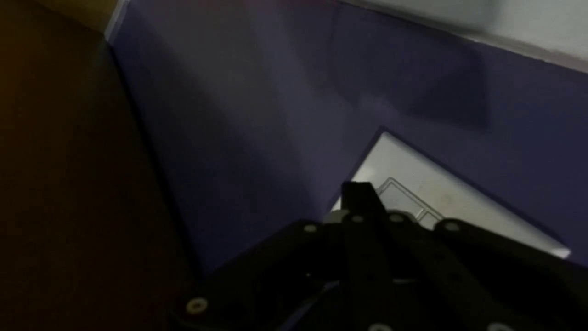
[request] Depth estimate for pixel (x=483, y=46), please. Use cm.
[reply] ~20.1 centimetres
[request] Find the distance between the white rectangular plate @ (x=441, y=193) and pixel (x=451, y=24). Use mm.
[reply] ~108 millimetres
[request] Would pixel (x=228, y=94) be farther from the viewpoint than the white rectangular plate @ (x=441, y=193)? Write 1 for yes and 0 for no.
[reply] 1
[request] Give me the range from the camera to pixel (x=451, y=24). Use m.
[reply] ~0.212 metres
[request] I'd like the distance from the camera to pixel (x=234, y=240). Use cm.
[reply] ~33.4 centimetres
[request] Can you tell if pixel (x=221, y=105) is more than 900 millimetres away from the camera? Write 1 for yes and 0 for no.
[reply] 0
